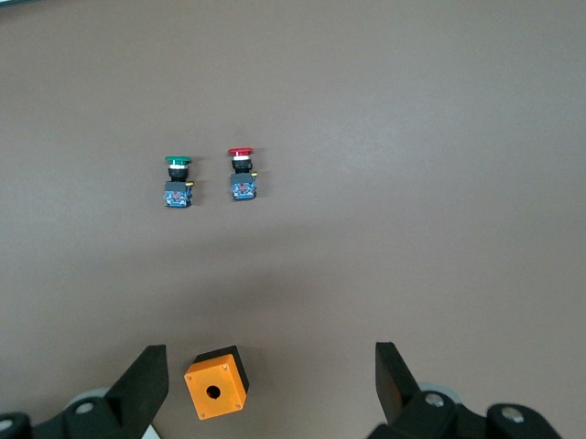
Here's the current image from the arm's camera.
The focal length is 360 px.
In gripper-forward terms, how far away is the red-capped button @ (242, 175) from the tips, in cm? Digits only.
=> 38.5
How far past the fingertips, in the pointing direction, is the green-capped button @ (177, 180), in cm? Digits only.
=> 39.5
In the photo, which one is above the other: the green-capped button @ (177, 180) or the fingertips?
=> the green-capped button @ (177, 180)
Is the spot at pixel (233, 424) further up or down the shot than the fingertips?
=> down
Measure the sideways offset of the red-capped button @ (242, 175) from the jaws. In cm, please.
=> left: 6.5
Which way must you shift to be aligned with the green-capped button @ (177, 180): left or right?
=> left
